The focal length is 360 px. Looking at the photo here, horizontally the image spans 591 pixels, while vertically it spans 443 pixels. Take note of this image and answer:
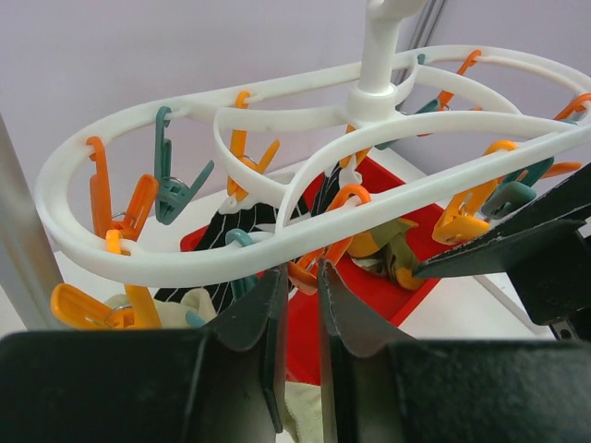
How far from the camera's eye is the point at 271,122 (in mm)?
190

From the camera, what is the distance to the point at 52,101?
423 millimetres

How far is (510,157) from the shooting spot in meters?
0.165

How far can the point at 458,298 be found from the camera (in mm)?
637

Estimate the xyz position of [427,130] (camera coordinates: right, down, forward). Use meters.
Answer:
(0.065, -0.047, 0.184)

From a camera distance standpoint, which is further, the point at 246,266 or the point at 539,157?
the point at 539,157

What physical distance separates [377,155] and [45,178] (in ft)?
2.745

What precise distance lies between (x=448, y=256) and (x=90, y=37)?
1.458 feet

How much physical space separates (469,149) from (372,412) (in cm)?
88.4

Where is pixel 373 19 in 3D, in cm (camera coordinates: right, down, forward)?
(3.1, -8.6, 15.2)

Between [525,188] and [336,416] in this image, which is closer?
[336,416]

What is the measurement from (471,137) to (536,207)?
2.283 ft

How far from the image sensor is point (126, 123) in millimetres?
183

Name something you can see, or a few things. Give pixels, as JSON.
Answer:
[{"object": "ring", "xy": [232, 263]}, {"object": "black striped sock", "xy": [222, 232]}]

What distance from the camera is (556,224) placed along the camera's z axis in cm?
18.2

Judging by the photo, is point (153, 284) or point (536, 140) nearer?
point (153, 284)

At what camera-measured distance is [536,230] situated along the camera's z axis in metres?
0.185

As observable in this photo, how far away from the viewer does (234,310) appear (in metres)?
0.092
